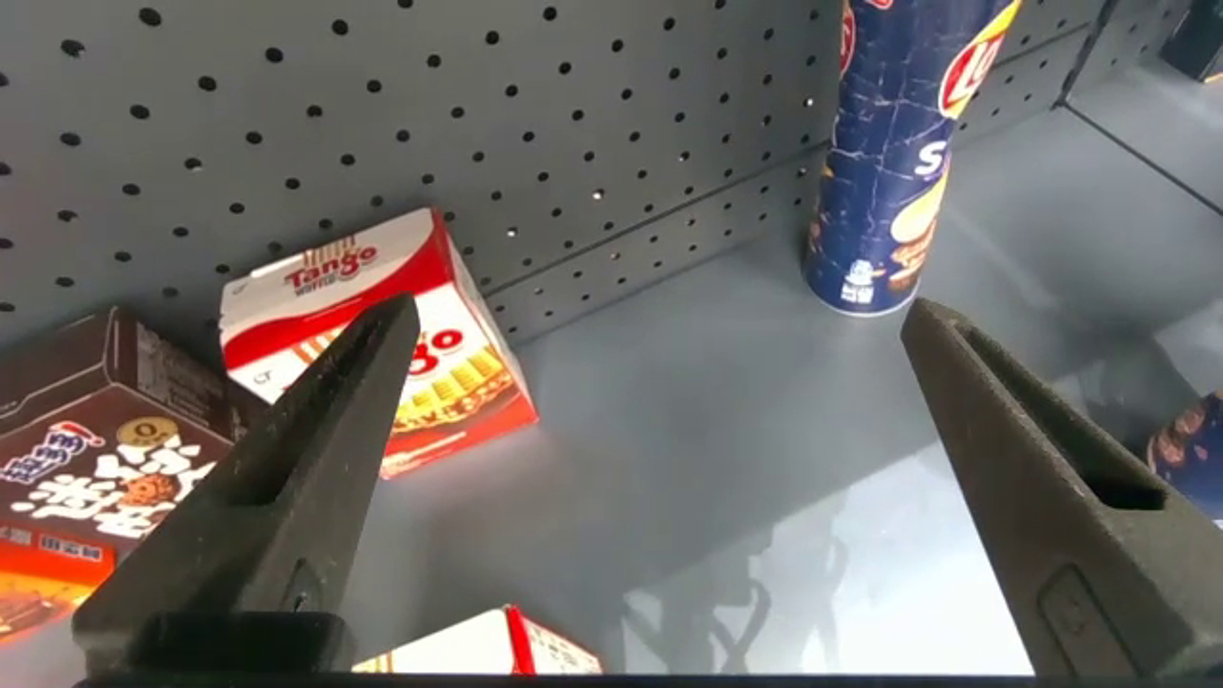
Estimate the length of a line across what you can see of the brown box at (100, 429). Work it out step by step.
Physical span ≈ 10.5 cm
Endpoints: (35, 526), (161, 339)
Span in pixels = √((161 − 35)² + (526 − 339)²) = 225 px
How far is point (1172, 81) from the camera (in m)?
0.415
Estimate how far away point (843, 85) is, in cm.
29.9
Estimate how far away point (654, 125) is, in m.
0.298
